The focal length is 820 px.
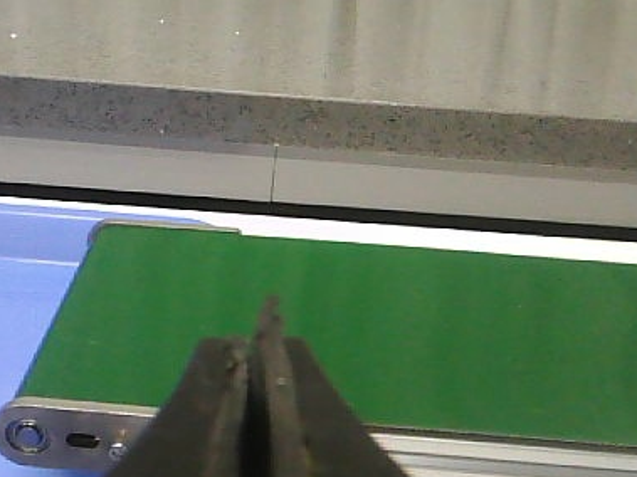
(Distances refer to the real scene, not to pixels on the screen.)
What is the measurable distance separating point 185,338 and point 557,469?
151 millimetres

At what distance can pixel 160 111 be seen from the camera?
0.580m

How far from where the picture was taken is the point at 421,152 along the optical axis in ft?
1.994

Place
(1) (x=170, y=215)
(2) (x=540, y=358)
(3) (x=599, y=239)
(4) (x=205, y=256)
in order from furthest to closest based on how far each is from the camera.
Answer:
(3) (x=599, y=239)
(1) (x=170, y=215)
(4) (x=205, y=256)
(2) (x=540, y=358)

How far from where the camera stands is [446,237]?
0.618 meters

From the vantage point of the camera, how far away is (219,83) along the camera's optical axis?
590mm

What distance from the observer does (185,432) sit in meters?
0.088

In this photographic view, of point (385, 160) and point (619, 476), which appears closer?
point (619, 476)

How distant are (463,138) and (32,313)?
1.063ft

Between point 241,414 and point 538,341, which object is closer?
point 241,414

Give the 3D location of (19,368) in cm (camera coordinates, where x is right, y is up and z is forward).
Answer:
(-15.2, -6.6, 41.3)

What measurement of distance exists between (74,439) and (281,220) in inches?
13.40

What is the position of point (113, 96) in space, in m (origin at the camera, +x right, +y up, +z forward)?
(-0.145, 0.101, 0.571)

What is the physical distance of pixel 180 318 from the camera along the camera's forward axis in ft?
1.175

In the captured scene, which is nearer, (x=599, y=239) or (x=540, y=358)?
(x=540, y=358)

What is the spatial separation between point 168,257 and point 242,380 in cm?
30.6

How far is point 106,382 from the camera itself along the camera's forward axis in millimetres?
311

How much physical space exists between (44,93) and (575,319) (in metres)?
0.383

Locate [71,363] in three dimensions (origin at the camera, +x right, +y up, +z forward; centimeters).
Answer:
(-9.6, -4.9, 31.8)

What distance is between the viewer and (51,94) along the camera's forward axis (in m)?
0.568

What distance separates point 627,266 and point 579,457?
0.162 m

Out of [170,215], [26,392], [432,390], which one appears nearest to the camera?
[26,392]

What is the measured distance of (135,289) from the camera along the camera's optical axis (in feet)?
1.229
